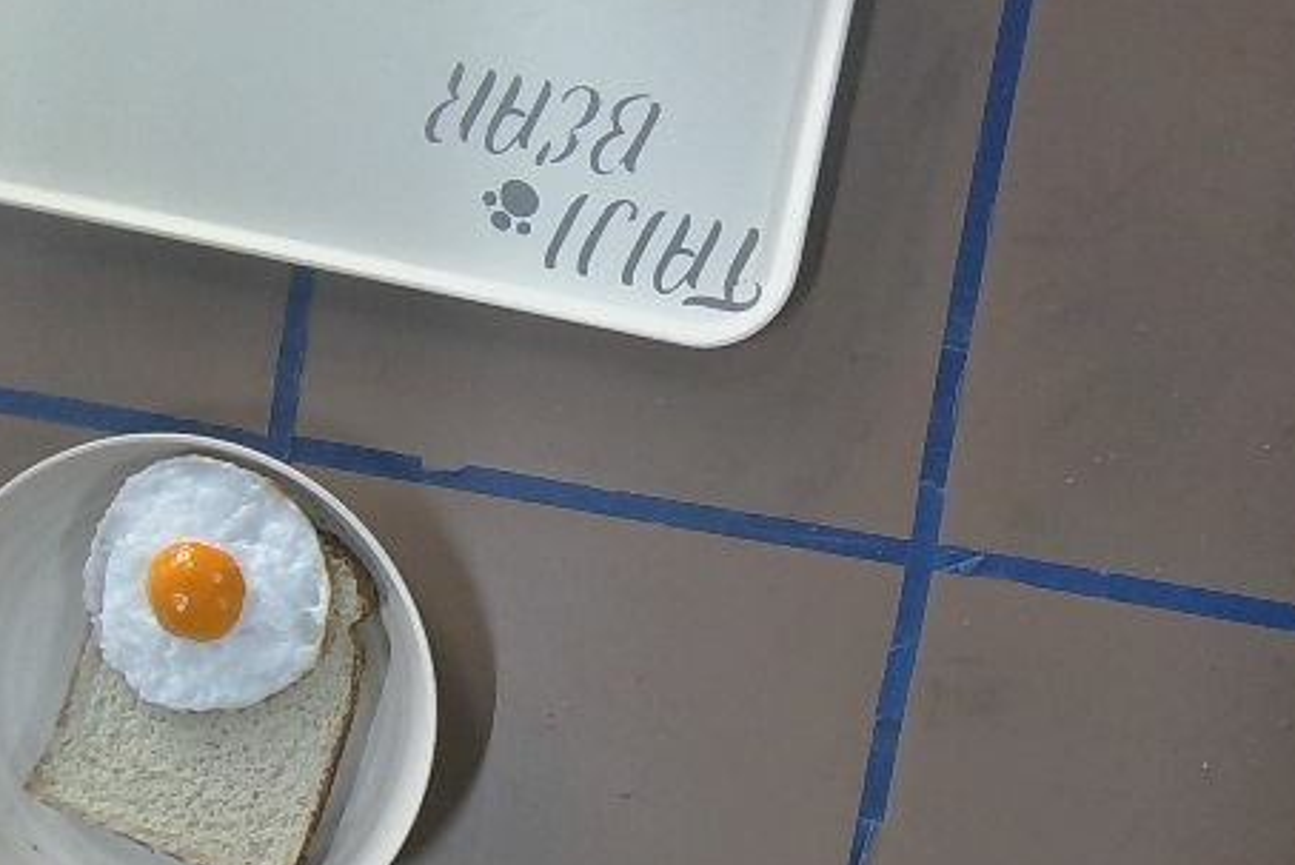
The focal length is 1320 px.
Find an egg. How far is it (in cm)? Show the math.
Position in the image: (209, 592)
Edges: (206, 458), (206, 709)
Apparent size = 709 − 458 = 251 px
True size ≈ 9.0 cm
Depth = focal length × true size ÷ apparent size = 1320 × 9.0 ÷ 251 = 47.3 cm
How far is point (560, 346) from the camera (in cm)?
48.8
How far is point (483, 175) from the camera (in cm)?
48.3
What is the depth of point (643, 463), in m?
0.490
